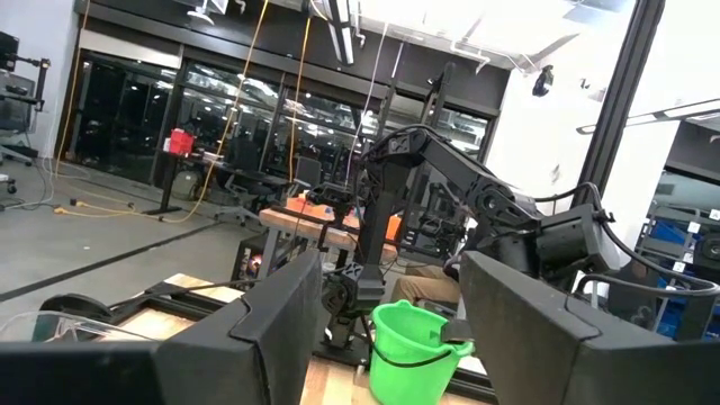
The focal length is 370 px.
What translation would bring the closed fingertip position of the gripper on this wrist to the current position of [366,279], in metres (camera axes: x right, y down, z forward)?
(-0.003, 0.113, 0.548)

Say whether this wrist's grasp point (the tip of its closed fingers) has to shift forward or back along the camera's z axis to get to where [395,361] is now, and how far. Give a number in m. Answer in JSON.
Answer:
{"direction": "forward", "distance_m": 0.444}

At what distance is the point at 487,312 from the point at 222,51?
539.8 centimetres

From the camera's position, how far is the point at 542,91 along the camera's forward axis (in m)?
4.282

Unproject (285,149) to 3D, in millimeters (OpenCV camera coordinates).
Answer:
(-1010, -749, 4774)

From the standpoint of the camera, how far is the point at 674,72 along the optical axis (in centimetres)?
329.0

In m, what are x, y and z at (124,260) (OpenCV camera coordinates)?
(-1.947, 0.443, 2.954)

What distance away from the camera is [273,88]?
4740 mm

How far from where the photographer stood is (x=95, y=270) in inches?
104.08

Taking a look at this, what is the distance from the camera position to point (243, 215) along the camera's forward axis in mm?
4939

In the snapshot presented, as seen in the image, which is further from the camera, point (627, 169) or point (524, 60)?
point (524, 60)

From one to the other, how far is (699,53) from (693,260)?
6.318 ft

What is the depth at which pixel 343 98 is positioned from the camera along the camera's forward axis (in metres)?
4.691

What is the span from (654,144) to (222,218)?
5.126m

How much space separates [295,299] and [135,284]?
3.050m

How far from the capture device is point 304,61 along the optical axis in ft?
15.391

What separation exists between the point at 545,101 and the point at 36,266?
5.064 meters

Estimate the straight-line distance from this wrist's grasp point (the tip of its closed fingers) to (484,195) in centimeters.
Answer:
39.6

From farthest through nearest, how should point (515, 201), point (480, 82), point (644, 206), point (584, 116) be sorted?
point (480, 82) > point (584, 116) > point (644, 206) > point (515, 201)

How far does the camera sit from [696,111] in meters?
3.149

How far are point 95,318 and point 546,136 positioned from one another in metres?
4.683

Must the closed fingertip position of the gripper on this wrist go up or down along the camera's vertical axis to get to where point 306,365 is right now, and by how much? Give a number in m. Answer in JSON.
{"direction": "down", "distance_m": 0.020}

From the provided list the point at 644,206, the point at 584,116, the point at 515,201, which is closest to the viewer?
the point at 515,201

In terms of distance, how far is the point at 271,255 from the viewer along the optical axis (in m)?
2.015

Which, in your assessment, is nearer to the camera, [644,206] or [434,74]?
[644,206]

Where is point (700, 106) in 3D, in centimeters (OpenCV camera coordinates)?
(290.1, -85.8, 309.4)

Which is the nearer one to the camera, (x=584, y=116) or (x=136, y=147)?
(x=584, y=116)
